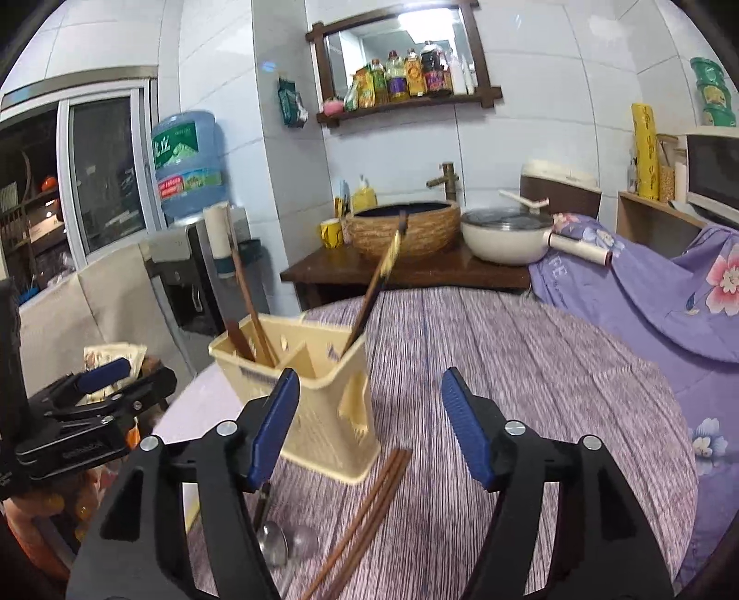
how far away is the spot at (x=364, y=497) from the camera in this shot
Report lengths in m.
Somewhere near 0.233 m.
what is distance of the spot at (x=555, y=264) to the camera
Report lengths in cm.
It's 62.9 cm away.
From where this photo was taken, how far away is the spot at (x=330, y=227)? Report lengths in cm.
It's roughly 113.3 cm from the lens.
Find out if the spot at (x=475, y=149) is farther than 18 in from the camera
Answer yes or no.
Yes.
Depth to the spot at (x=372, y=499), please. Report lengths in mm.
Estimated at 228 mm.
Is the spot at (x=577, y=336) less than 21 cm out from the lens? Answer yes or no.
No.
